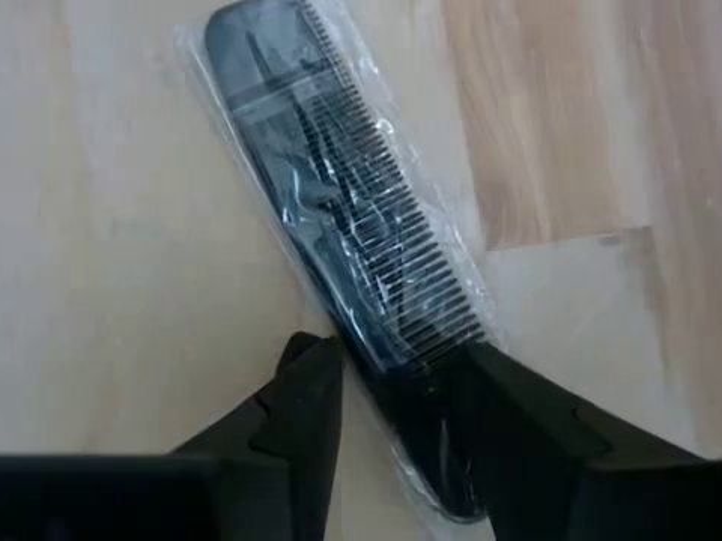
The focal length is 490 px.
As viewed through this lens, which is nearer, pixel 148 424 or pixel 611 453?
pixel 611 453

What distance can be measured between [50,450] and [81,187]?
5.6cm

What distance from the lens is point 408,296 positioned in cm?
10.9

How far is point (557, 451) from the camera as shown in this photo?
0.063m

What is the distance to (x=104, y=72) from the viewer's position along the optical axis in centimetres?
10.6

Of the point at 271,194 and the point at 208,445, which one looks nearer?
the point at 208,445

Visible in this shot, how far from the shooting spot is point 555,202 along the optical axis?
0.384ft

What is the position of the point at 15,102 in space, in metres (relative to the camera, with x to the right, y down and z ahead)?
(-0.074, -0.036, 0.103)

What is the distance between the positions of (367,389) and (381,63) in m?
0.075

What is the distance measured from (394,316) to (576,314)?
4.4cm

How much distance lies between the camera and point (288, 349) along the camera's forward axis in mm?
106

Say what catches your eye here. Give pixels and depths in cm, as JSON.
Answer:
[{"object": "wrapped black comb", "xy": [354, 247], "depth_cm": 10.9}]

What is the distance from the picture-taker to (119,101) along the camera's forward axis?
0.106 metres

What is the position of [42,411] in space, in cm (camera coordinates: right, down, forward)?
(-6.6, 2.9, 9.9)

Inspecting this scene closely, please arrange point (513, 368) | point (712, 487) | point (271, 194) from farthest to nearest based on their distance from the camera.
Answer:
point (271, 194) → point (513, 368) → point (712, 487)

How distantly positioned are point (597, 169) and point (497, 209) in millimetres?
28

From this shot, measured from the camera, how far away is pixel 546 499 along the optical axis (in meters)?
0.066

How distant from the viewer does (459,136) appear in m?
0.115
